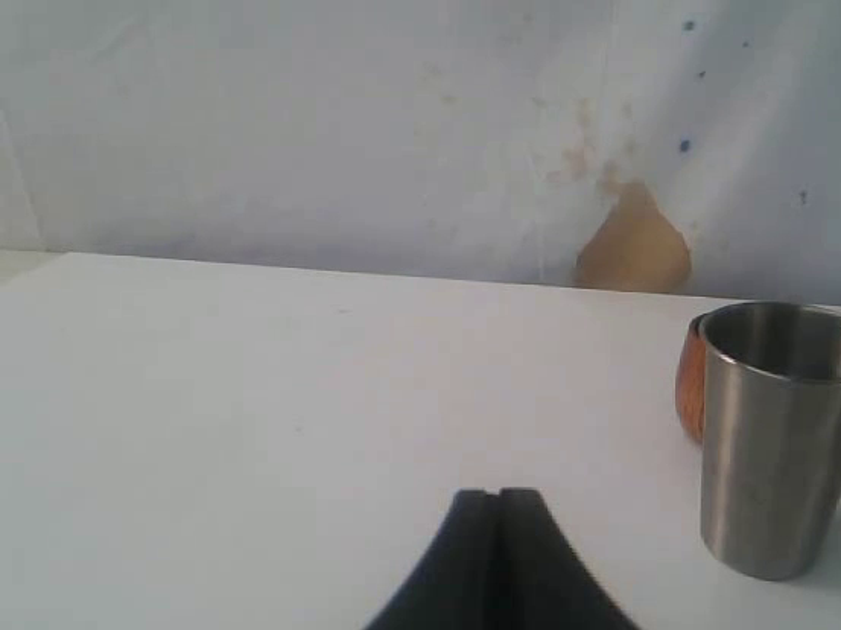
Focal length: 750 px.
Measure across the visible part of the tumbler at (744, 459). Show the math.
Real span ~ 13.3 cm
Edge pixels: (707, 546), (812, 307)
Span in pixels = sqrt((812 - 707)**2 + (546 - 307)**2) = 261 px
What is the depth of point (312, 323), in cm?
62.7
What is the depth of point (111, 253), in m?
0.802
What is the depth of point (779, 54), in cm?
62.3
